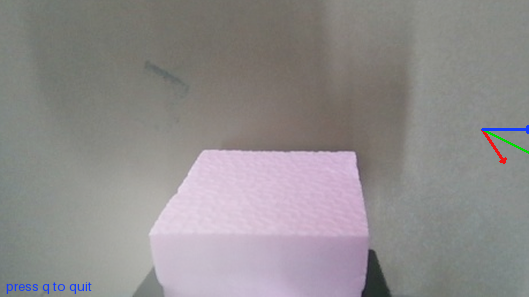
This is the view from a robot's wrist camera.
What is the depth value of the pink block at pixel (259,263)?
11.8 centimetres

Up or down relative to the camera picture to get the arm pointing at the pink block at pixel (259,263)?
up

